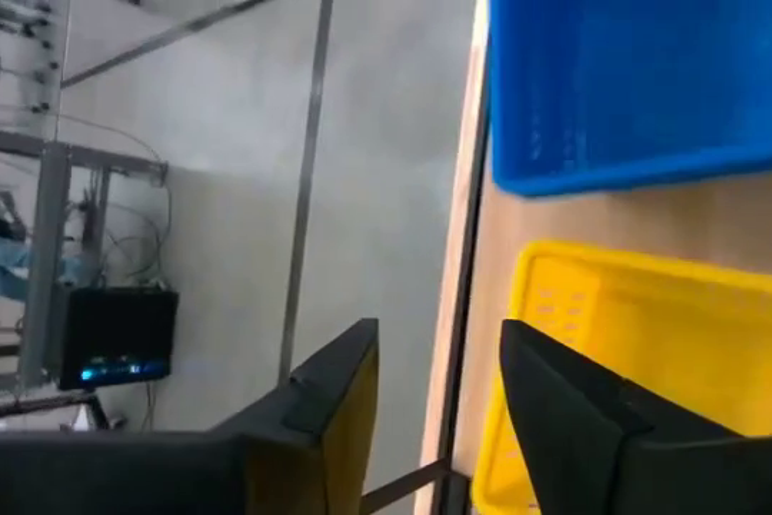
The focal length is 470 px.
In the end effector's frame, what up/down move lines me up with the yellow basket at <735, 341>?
down: 4.0 centimetres
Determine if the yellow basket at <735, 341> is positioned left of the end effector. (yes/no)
no
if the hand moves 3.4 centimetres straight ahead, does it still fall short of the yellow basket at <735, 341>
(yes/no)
yes
